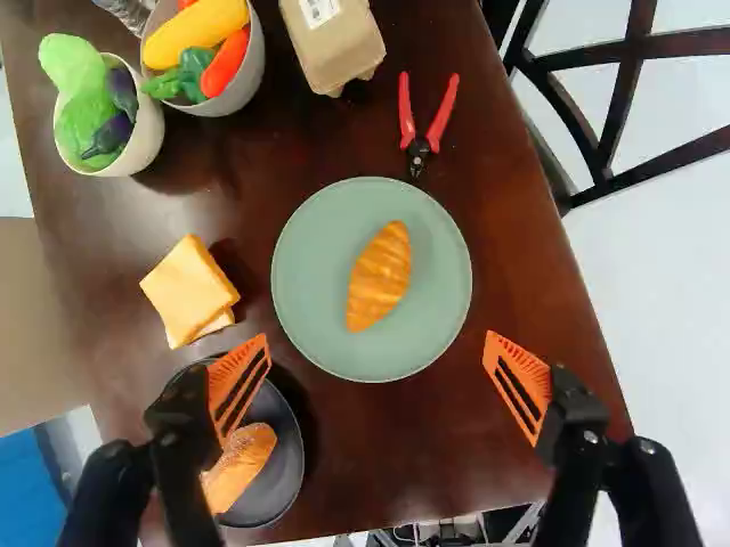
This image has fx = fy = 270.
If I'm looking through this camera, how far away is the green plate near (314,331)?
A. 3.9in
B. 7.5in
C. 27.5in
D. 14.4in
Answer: D
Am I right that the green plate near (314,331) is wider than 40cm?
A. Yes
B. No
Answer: B
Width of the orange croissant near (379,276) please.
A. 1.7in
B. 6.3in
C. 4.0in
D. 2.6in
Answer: D
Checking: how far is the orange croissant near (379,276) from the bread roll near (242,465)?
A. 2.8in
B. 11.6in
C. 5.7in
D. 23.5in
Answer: B
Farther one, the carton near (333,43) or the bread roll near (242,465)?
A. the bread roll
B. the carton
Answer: A
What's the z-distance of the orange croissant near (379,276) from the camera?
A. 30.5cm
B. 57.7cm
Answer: A
